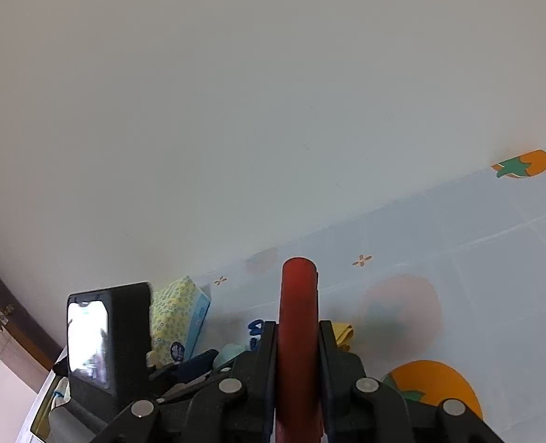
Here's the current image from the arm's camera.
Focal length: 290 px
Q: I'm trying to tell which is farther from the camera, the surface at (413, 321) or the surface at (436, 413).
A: The surface at (413, 321).
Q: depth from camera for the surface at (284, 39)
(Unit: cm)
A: 26.2 cm.
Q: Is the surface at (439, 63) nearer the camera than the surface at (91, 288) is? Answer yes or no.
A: Yes.
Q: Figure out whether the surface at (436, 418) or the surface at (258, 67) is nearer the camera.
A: The surface at (436, 418).
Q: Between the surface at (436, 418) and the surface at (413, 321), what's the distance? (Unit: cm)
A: 13.4 cm.
